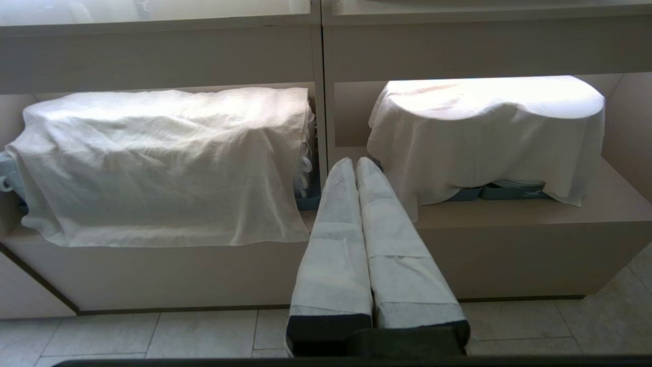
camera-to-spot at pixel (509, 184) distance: 85.9 cm
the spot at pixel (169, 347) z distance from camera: 103.1 cm
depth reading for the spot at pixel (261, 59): 52.3 cm
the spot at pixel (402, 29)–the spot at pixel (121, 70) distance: 44.3 cm
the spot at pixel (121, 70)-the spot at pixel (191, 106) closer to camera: The spot at pixel (121, 70)
